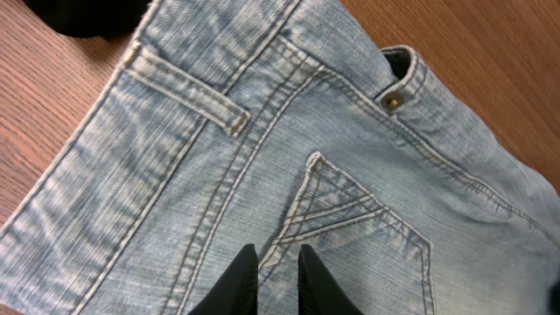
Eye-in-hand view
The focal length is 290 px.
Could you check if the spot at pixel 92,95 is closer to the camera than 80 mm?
no
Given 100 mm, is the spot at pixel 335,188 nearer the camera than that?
no
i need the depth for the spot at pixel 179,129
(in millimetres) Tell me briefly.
Roughly 150 mm from the viewpoint.
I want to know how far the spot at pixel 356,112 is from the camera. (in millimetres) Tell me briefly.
It's about 180 mm away.
